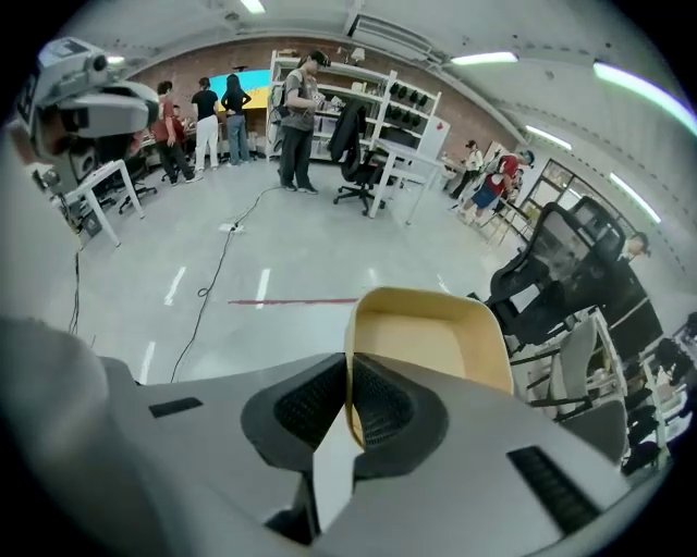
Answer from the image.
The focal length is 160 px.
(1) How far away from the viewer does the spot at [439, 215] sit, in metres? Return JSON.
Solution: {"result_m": 2.57}
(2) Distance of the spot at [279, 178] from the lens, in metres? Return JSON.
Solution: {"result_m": 2.22}
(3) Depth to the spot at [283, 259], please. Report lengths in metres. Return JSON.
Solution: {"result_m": 1.28}
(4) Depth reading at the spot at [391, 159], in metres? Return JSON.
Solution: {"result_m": 1.39}
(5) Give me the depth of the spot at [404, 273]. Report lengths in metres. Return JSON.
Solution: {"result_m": 1.47}
